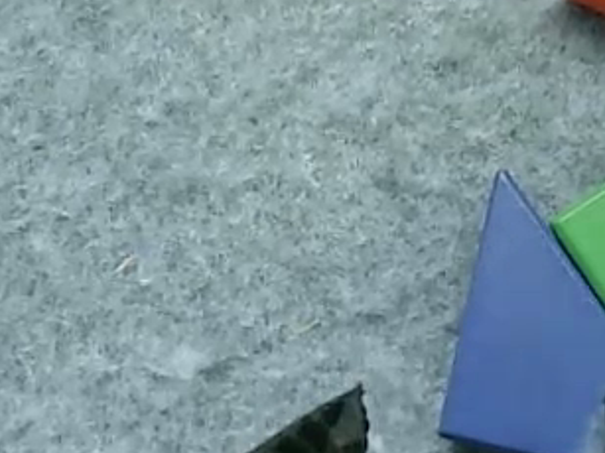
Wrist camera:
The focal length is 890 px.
Question: Based on this photo, what's the distance between the surface at 483,105 and the blue triangle at 525,349? Report lengths in millimetres. Return JSON.
Answer: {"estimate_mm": 48}

Question: How far is the blue triangle at 525,349 from where the picture was taken? Report lengths in millimetres. Return JSON.
Answer: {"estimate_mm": 140}

Question: What distance is there between the surface at 523,428 and the surface at 308,388? Report lengths in millimetres. Return JSON.
Answer: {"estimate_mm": 42}

